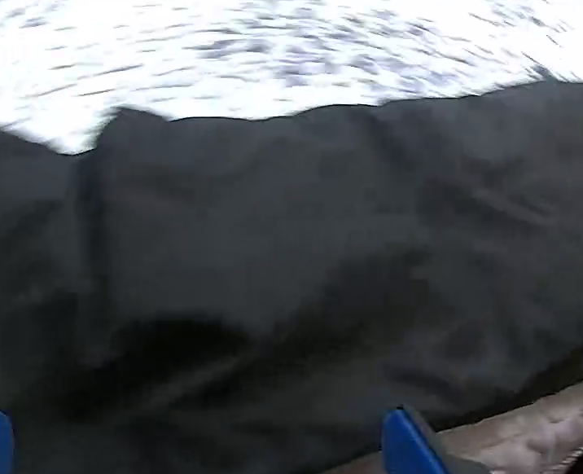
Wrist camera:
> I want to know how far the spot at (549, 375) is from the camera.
It's roughly 10 inches from the lens.
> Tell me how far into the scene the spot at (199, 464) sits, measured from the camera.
7 inches, roughly.
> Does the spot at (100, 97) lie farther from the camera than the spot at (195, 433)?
yes
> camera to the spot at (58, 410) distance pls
Roughly 7 inches.
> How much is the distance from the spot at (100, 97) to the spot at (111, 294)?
It comes to 8 inches.
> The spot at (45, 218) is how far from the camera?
Somewhere near 9 inches.
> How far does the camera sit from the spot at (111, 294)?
8 inches.
